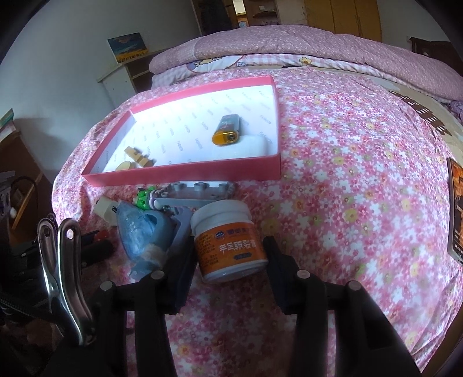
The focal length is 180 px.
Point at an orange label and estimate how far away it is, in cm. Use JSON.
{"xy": [227, 245], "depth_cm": 9.2}
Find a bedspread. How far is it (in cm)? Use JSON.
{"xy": [357, 204], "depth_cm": 12.4}
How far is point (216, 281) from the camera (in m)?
0.09
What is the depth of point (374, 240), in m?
0.10
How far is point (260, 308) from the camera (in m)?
0.10
